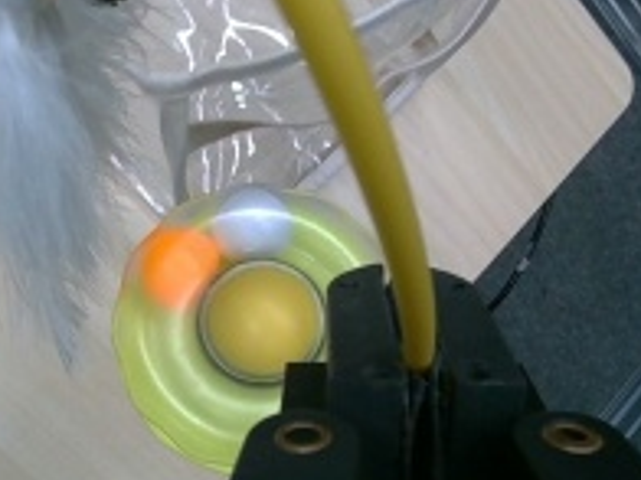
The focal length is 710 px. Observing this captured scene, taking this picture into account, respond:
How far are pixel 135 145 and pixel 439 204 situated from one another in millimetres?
204

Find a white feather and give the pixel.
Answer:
[24, 135]

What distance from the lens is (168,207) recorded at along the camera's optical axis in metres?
0.433

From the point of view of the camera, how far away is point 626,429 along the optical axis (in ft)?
4.177

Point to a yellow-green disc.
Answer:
(174, 364)

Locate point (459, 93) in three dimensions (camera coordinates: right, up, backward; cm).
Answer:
(9.7, 10.2, -50.0)

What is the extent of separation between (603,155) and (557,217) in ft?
0.499

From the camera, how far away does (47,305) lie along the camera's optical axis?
1.319 ft

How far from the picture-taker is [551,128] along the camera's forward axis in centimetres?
52.0

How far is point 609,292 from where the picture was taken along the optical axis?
128.1cm

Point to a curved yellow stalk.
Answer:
(328, 37)

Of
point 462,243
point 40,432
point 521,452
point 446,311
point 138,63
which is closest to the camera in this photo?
point 521,452

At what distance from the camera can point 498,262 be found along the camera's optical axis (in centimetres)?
122.0

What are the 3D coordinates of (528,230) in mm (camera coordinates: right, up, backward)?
(364, 16, -1243)

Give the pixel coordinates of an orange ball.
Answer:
[174, 266]

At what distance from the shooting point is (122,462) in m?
0.416

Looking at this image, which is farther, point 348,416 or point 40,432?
point 40,432

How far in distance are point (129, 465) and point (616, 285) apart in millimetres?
1089

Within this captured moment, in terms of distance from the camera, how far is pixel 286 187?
45.1 centimetres

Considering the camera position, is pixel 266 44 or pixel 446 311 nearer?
pixel 446 311

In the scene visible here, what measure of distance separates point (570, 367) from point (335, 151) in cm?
94.8
